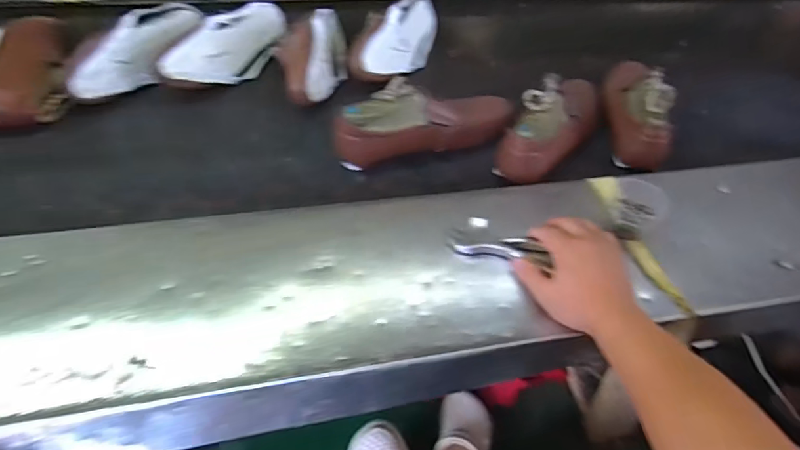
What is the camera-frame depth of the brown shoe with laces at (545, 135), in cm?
75.9
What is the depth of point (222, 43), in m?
0.845
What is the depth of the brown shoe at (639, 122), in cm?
81.2
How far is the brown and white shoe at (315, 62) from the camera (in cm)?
87.3
